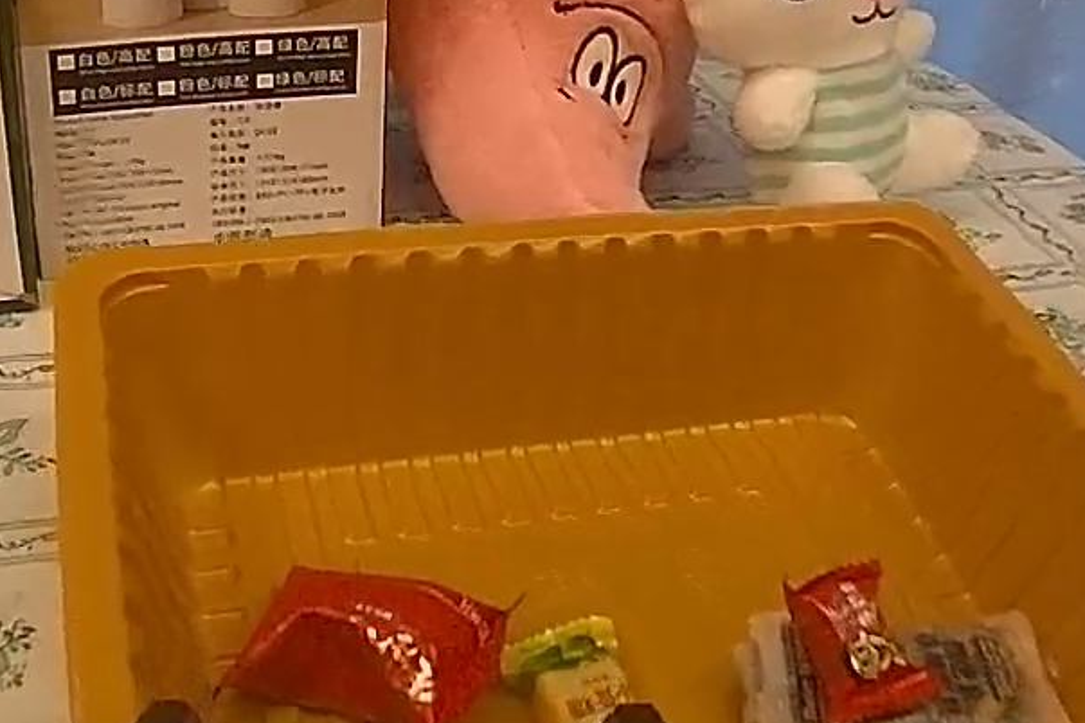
Would turning the camera right swing it toward or away from the upright box at (202,151)?
Answer:
away from
Swinging the camera to the right, is the upright box at (202,151) lost from view later or earlier than the middle of the current shot?
Answer:
earlier
